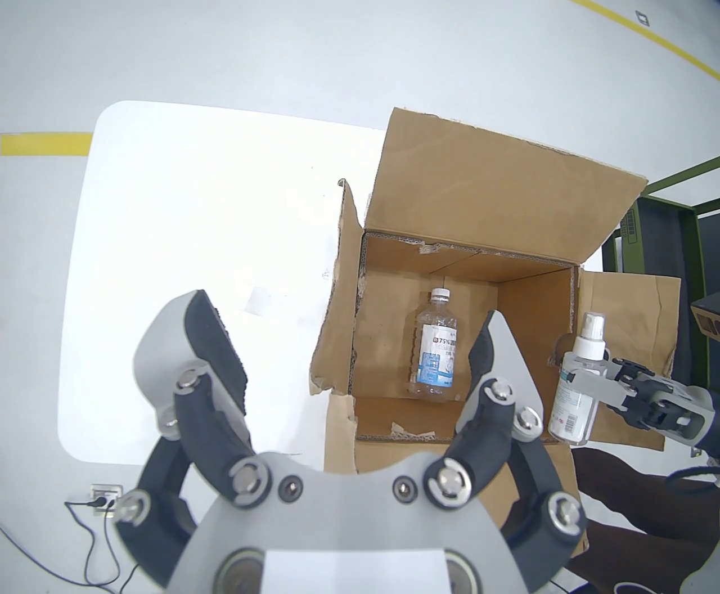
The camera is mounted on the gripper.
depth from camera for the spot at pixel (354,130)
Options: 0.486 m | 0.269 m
0.486 m

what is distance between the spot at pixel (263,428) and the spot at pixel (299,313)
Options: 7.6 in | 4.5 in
7.6 in

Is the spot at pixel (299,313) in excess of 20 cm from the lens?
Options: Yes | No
Yes

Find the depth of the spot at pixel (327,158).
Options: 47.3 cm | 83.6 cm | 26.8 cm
47.3 cm

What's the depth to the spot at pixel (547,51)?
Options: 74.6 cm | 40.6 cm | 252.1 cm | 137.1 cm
137.1 cm

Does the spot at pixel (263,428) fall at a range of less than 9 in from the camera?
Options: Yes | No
No

